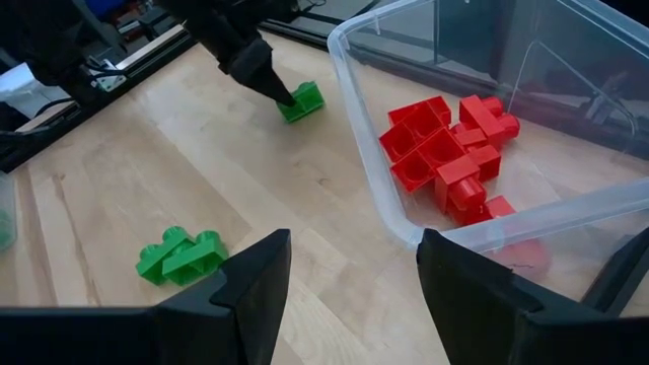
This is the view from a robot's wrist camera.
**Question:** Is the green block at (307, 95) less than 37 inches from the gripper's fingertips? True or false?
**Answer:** true

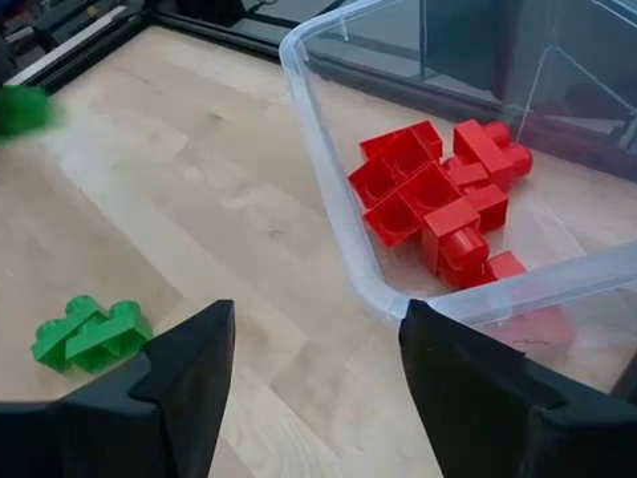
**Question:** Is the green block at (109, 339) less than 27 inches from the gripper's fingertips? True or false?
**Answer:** true

